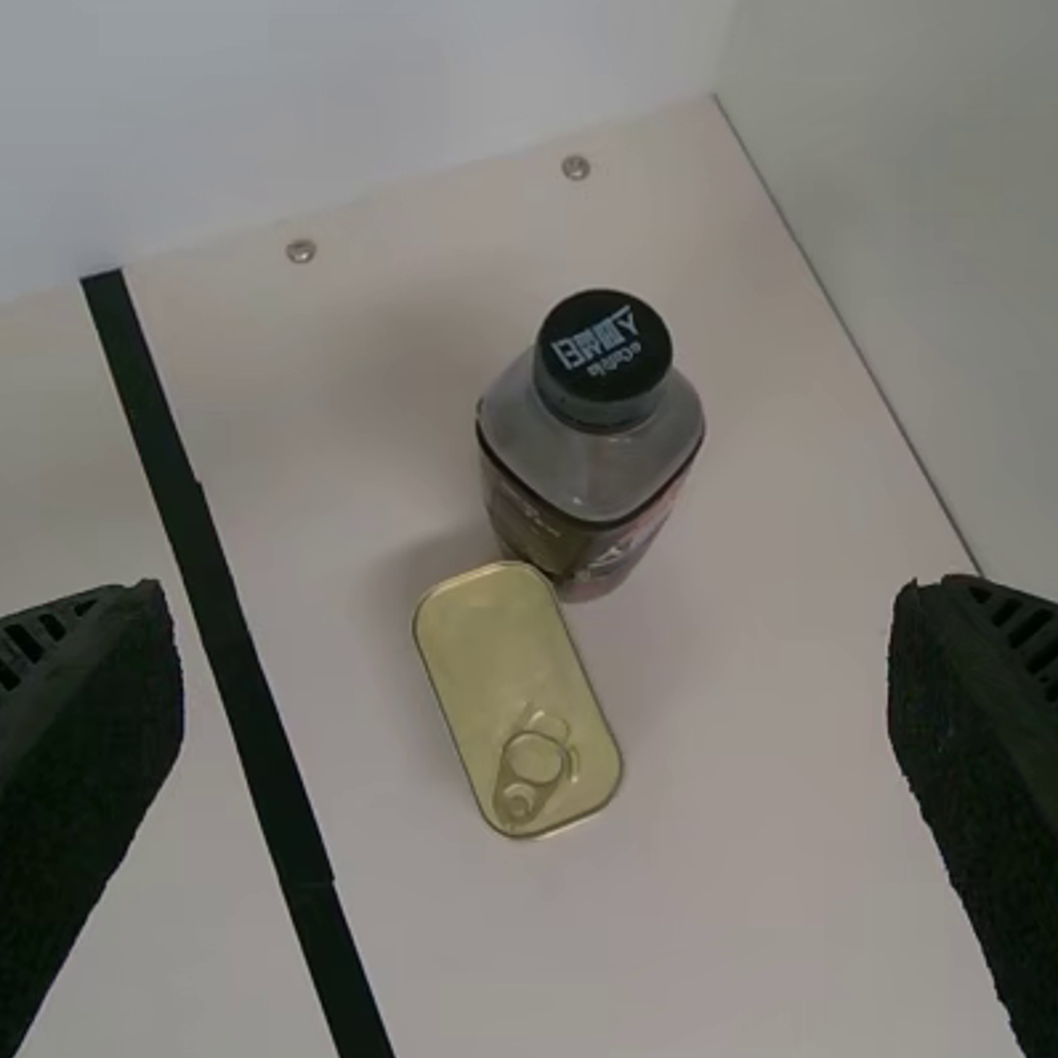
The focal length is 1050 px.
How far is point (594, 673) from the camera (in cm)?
43.5
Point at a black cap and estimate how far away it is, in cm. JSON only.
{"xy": [604, 349], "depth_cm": 30.0}
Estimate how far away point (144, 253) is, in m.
0.476
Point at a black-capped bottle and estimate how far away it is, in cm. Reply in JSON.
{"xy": [594, 421], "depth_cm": 30.4}
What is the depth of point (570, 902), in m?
0.404
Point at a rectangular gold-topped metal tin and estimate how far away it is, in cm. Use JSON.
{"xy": [540, 756], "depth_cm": 37.7}
